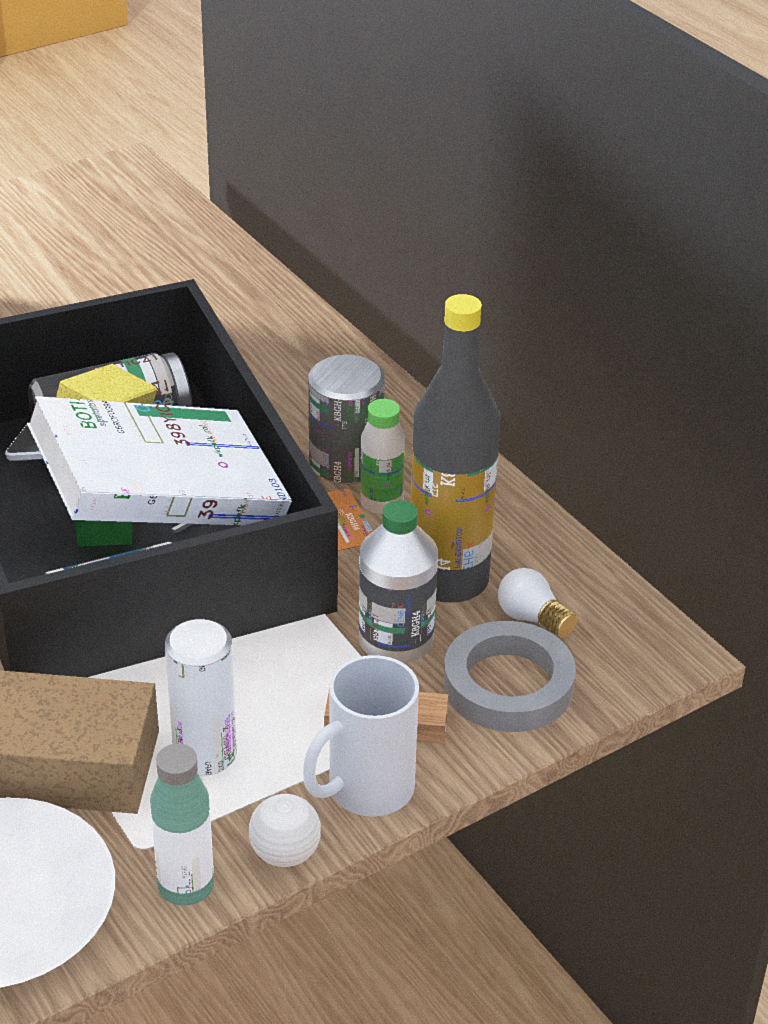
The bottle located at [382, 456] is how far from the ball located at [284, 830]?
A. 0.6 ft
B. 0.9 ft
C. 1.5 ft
C. 1.5 ft
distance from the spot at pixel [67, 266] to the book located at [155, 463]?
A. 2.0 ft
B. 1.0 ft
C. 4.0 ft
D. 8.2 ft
A. 2.0 ft
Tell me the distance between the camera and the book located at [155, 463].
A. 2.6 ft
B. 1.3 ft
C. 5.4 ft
C. 5.4 ft
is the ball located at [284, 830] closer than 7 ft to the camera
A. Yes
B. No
A. Yes
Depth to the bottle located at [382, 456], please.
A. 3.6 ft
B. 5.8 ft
B. 5.8 ft
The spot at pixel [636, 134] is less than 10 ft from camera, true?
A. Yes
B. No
A. Yes
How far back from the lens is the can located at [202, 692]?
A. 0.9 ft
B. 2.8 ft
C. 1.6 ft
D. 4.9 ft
D. 4.9 ft
